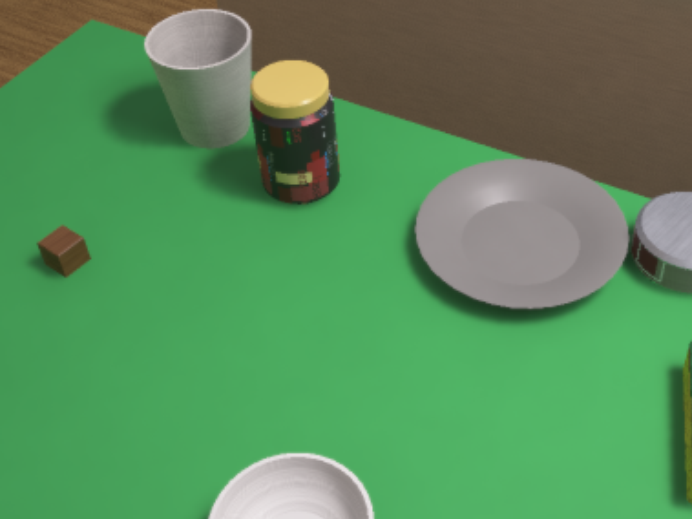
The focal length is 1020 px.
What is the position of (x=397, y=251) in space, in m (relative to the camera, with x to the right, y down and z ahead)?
(0.041, -0.007, 0.814)

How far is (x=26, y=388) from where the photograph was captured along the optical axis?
0.744 meters

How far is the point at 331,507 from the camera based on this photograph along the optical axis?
0.649m

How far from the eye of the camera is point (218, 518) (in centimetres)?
62.7

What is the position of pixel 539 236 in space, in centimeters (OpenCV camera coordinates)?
(15.6, -1.8, 80.9)

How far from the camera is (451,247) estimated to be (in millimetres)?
801

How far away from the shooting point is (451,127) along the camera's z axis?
3.942ft

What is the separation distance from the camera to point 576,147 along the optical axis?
112.1 cm

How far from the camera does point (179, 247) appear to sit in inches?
32.77

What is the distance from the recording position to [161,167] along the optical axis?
2.963 ft

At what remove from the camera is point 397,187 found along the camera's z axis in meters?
0.866
